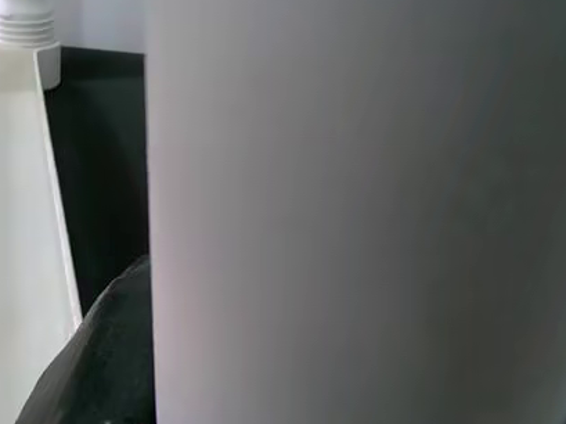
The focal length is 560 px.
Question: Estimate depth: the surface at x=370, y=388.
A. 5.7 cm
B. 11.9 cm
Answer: A.

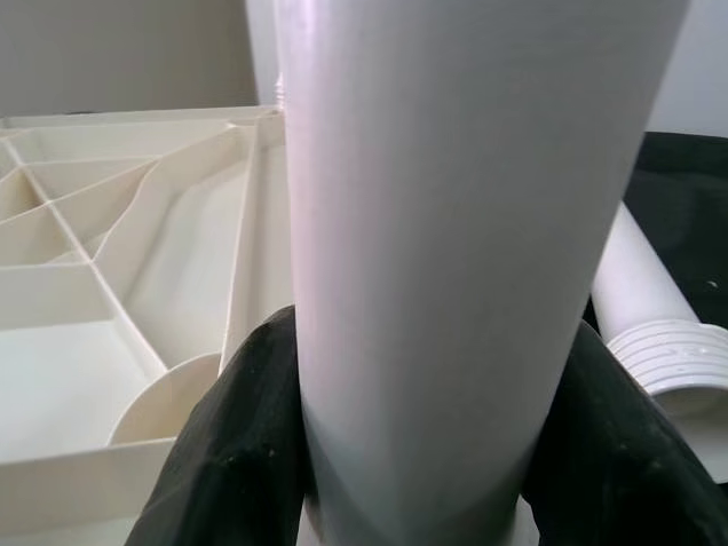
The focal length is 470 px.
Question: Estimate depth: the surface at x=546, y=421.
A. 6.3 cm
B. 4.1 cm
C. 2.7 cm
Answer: A.

